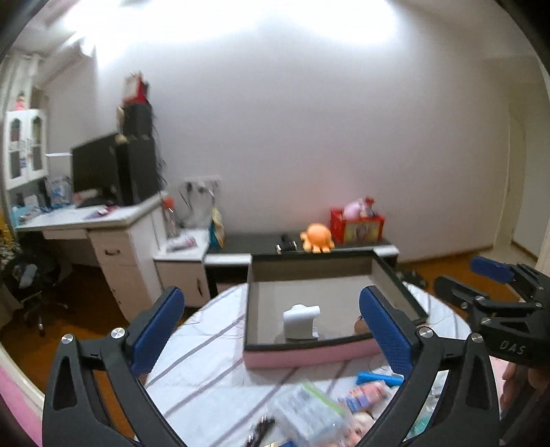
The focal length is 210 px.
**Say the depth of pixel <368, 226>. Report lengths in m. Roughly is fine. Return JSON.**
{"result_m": 1.24}

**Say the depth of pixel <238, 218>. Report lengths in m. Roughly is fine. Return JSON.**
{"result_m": 1.40}

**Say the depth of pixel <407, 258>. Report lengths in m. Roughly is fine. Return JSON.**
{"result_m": 1.63}

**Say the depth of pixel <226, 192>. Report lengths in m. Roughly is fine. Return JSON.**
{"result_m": 1.33}

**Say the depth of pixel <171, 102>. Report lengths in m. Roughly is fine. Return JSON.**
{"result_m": 1.08}

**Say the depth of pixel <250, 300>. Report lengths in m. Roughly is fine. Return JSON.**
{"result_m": 0.34}

